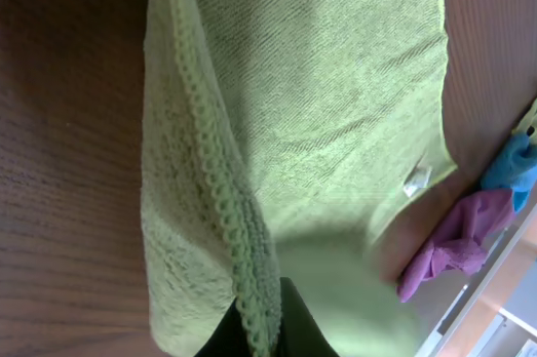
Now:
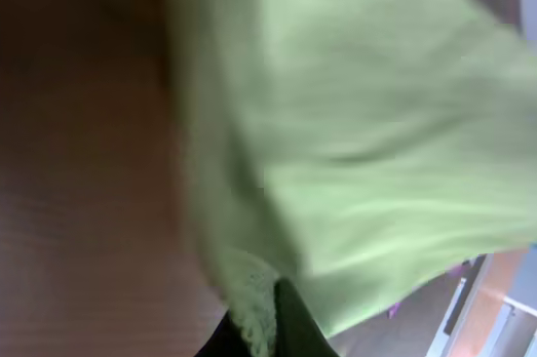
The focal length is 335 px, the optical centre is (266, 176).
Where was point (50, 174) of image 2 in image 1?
[114, 96]
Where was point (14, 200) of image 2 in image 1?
[75, 117]
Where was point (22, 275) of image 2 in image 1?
[71, 199]
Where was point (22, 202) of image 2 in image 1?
[82, 120]
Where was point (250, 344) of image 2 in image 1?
on the gripper
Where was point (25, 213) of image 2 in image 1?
[83, 133]
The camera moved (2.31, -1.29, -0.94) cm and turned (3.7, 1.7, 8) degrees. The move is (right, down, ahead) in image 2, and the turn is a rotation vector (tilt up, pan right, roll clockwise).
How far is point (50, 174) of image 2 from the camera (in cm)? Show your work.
In image 1: (114, 96)
Lens distortion: small
Corrected for the turn = (114, 96) rotated by (-3.7, -1.7, -8) degrees = (95, 140)
Shift in x = 95 - 50 = 45 px
Pixels from centre = 95 - 266 = -171 px
Depth = (focal length * move right - pixels from centre * move ahead) / shift = (335 * 2.31 - (-171) * (-0.94)) / 45 = (773.85 - 160.74) / 45 = 613.11 / 45 = 13.6 cm
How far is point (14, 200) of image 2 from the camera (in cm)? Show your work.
In image 1: (75, 117)
Lens distortion: small
Corrected for the turn = (75, 117) rotated by (-3.7, -1.7, -8) degrees = (58, 166)
Shift in x = 58 - 14 = 44 px
Pixels from centre = 58 - 266 = -208 px
Depth = (focal length * move right - pixels from centre * move ahead) / shift = (335 * 2.31 - (-208) * (-0.94)) / 44 = (773.85 - 195.52) / 44 = 578.33 / 44 = 13.1 cm
